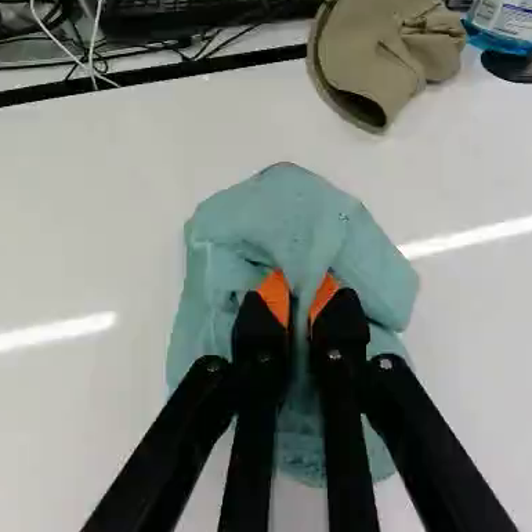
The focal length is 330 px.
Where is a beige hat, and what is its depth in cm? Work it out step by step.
Pixel: (386, 38)
Endpoints: (311, 76), (456, 14)
Apparent size = √((456 - 311)² + (76 - 14)²) = 158 px
Real size ≈ 22.2 cm
Depth = focal length × real size / apparent size = 330 × 22.2 / 158 = 46.4 cm
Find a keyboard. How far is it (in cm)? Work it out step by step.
Pixel: (165, 10)
Endpoints: (103, 8), (320, 3)
Apparent size = √((320 - 103)² + (8 - 3)²) = 217 px
Real size ≈ 31.4 cm
Depth = focal length × real size / apparent size = 330 × 31.4 / 217 = 47.8 cm
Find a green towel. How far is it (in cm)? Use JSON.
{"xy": [285, 219], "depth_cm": 16.1}
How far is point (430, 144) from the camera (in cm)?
37.6
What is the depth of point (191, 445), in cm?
10.3
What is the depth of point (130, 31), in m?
0.469
